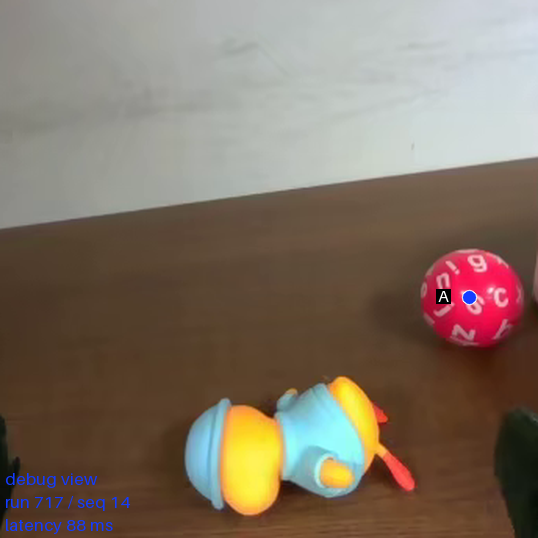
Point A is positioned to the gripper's right.
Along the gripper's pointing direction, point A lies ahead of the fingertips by 20.3 centimetres.
